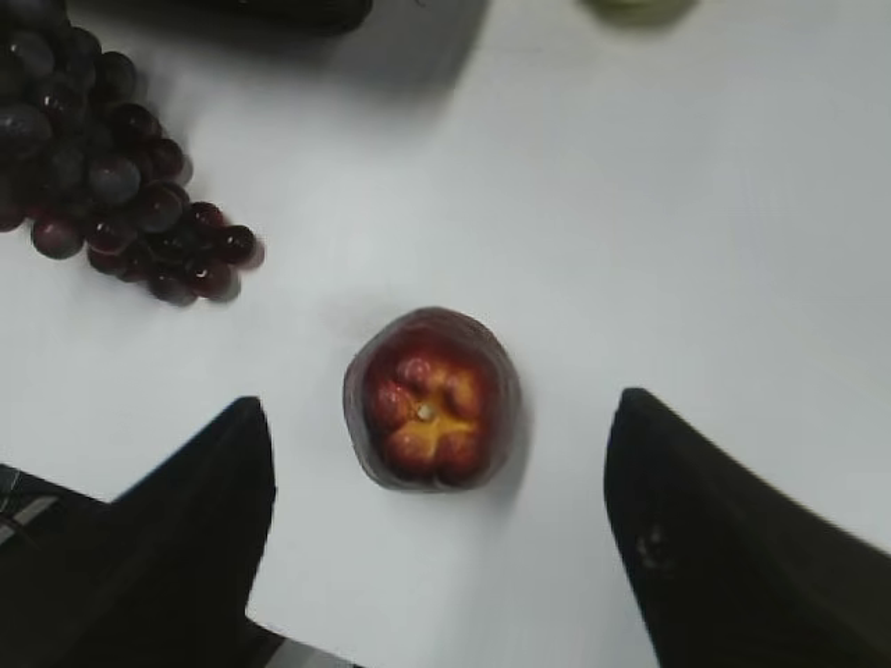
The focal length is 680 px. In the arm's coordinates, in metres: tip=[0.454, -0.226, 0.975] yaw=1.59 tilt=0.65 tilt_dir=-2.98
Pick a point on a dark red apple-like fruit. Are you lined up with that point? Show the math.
Dark red apple-like fruit: at (432, 398)
Where the gripper would land if it went straight down: (469, 455)
Gap right in the image ≈ -0.012 m
Gap up in the image ≈ 0.018 m
Image right, in the arm's axes = (cos(yaw), sin(yaw)) = (cos(1.59), sin(1.59)) = (-0.019, 1.000)
Image up, in the arm's axes = (-sin(yaw), cos(yaw)) = (-1.000, -0.019)
Move = gap right × image right + gap up × image up = -0.012 × (-0.019, 1.000) + 0.018 × (-1.000, -0.019) = (-0.018, -0.012) m
New position = tip + move = (0.454, -0.226) + (-0.018, -0.012) = (0.436, -0.238) m
Distance to move = √((-0.018)² + (-0.012)²) = 0.022 m
Lined up (within 0.02 m)? 0.022 ≥ 0.02, so no
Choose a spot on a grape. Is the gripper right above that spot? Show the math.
Grape: at (105, 173)
Where the gripper would land if it went straight down: (469, 455)
Gap right in the image ≈ -0.128 m
Gap up in the image ≈ 0.099 m
Image right, in the arm's axes = (cos(yaw), sin(yaw)) = (cos(1.59), sin(1.59)) = (-0.019, 1.000)
Image up, in the arm's axes = (-sin(yaw), cos(yaw)) = (-1.000, -0.019)
Move = gap right × image right + gap up × image up = -0.128 × (-0.019, 1.000) + 0.099 × (-1.000, -0.019) = (-0.097, -0.130) m
New position = tip + move = (0.454, -0.226) + (-0.097, -0.130) = (0.357, -0.356) m
Distance to move = √((-0.097)² + (-0.130)²) = 0.162 m
Lined up (within 0.02 m)? 0.162 ≥ 0.02, so no
